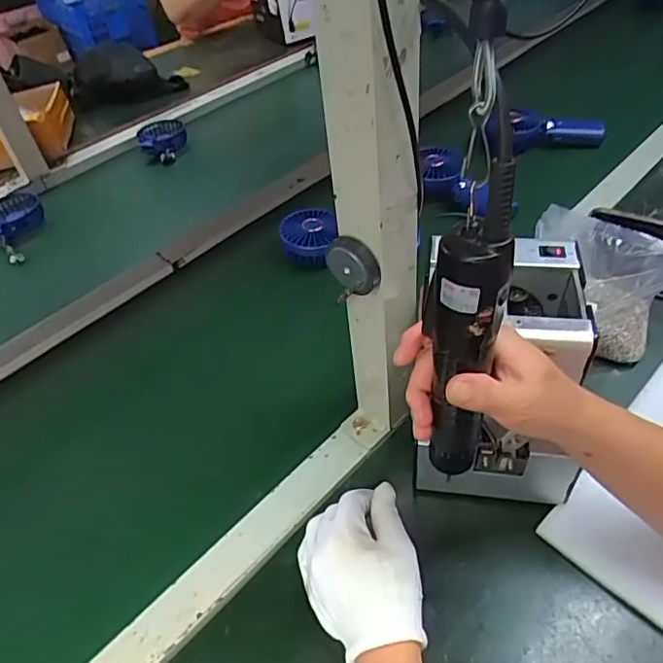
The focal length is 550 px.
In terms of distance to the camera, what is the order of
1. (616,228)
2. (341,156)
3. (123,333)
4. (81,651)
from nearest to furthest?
(341,156) < (81,651) < (616,228) < (123,333)

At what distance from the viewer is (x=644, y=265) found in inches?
20.34

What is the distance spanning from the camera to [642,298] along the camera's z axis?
540mm

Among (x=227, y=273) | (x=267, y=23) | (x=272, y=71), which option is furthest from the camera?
(x=267, y=23)

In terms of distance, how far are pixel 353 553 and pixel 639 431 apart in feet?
0.684

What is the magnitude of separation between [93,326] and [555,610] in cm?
57.9

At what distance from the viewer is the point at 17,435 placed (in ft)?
1.833

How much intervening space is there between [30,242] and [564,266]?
2.509 feet

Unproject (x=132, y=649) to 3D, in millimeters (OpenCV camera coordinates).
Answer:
(-150, 240, 413)

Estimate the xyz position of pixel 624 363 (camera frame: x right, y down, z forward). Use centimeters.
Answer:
(29.4, 3.2, 54.9)

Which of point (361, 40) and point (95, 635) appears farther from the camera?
point (95, 635)

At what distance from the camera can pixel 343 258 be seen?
1.249 ft

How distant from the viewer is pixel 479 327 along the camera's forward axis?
296 mm

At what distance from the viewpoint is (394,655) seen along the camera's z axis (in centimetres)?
34.6

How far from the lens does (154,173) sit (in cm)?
95.5

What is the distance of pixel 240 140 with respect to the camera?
100.0 centimetres

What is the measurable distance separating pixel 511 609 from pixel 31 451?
0.468 meters

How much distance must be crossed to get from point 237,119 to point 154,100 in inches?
9.84

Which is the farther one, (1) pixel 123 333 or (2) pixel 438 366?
(1) pixel 123 333

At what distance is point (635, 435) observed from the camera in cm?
36.1

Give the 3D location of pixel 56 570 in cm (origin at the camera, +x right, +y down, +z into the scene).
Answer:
(-24.0, 20.9, 48.0)

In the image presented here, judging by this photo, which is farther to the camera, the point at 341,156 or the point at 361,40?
the point at 341,156

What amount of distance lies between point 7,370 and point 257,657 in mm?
434
